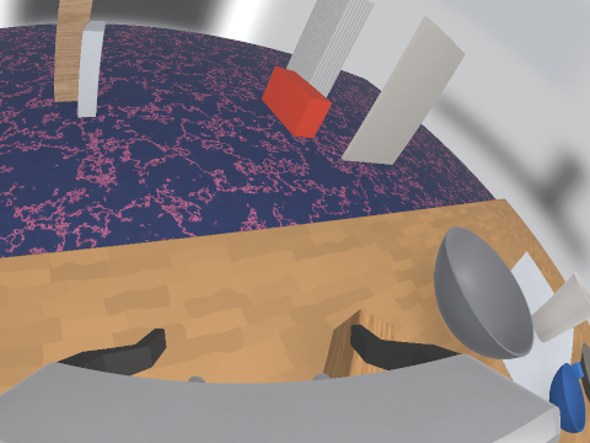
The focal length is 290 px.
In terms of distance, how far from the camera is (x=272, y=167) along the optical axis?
66.18 inches

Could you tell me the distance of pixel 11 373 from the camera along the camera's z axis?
3.48 inches

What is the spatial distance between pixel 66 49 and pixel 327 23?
2.031 metres

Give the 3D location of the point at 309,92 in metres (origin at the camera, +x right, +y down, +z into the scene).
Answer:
(0.116, -0.918, 1.960)

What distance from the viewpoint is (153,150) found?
1347mm

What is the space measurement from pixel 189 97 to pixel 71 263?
2.073m

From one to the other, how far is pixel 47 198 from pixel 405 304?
4.178ft

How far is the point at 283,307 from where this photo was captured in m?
0.207

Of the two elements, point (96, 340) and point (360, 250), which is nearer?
point (96, 340)

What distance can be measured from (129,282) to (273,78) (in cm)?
237.6

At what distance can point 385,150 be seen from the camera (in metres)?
2.343

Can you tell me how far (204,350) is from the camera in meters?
0.160

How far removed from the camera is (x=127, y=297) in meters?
0.158

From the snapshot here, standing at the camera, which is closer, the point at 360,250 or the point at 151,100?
the point at 360,250

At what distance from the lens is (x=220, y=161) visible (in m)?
1.516

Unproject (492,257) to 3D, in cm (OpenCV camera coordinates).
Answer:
(25.7, 4.6, 32.0)

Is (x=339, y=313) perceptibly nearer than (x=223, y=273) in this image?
No
